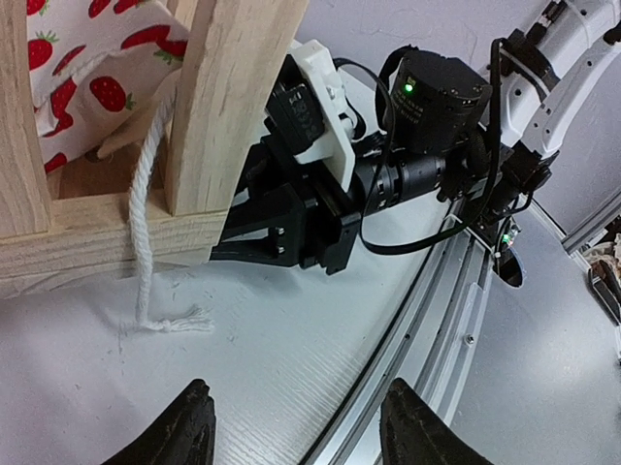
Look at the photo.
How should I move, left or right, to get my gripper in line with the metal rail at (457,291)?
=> right
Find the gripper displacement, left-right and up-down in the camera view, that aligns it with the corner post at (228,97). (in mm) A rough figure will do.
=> left: 19, up: 83
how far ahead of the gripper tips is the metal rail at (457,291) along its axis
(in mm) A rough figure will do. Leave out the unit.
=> 209
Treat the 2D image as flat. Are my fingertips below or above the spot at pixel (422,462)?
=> above
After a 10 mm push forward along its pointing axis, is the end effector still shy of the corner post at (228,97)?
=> yep
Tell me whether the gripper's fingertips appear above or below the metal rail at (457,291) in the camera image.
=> below
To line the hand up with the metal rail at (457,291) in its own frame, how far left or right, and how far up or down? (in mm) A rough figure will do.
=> right: 171, down: 118
